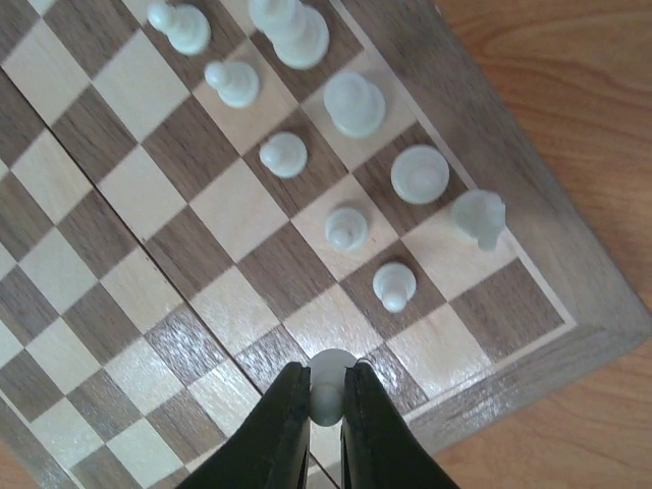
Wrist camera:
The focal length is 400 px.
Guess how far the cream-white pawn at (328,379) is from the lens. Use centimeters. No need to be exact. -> 9 cm
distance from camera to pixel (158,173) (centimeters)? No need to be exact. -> 16 cm
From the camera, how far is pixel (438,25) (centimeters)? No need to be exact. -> 13 cm
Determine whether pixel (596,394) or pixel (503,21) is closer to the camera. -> Pixel (503,21)
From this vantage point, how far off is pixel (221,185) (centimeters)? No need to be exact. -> 16 cm
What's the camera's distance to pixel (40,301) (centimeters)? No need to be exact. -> 18 cm
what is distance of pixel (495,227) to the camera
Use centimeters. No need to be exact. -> 12 cm
